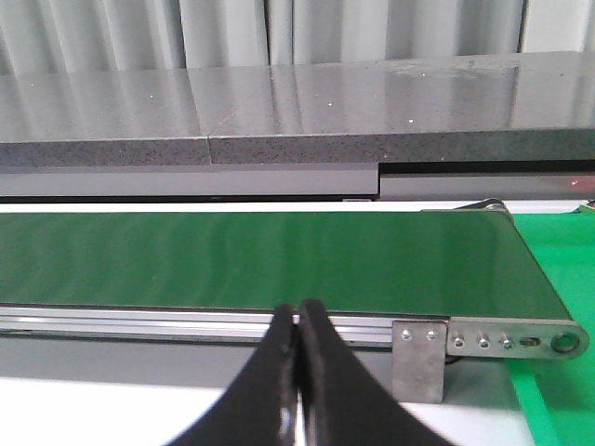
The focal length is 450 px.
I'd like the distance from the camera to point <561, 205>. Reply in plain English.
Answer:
Approximately 0.566 m.
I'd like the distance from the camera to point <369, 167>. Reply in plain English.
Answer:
Approximately 0.600 m.
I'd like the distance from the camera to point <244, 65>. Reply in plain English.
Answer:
Approximately 1.213 m.
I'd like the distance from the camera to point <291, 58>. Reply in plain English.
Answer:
Approximately 1.181 m.
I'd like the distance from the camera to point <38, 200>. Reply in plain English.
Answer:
Approximately 0.689 m.
